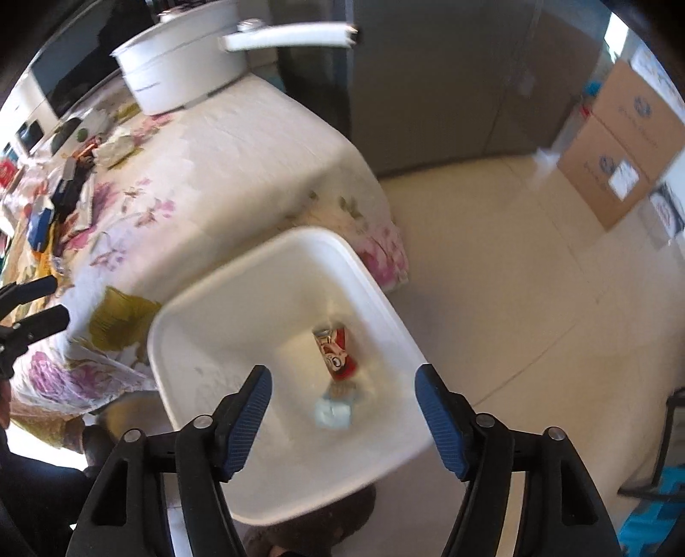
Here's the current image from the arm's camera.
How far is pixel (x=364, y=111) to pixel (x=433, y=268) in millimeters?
~330 millimeters

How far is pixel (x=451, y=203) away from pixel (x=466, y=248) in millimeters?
119 millimeters or so.

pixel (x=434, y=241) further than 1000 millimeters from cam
no

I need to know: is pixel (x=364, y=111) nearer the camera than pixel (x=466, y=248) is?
yes

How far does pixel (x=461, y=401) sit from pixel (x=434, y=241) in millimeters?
~491 millimeters

